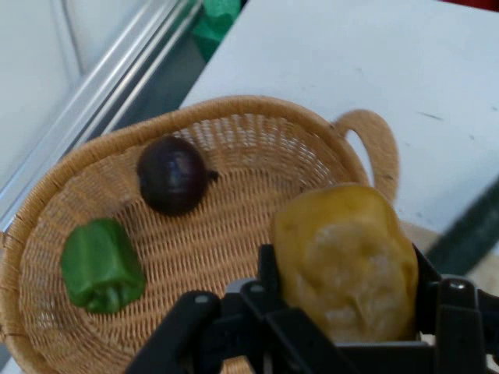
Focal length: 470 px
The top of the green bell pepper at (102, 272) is 9.0 cm above the table.
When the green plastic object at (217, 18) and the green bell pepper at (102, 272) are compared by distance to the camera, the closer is the green bell pepper.
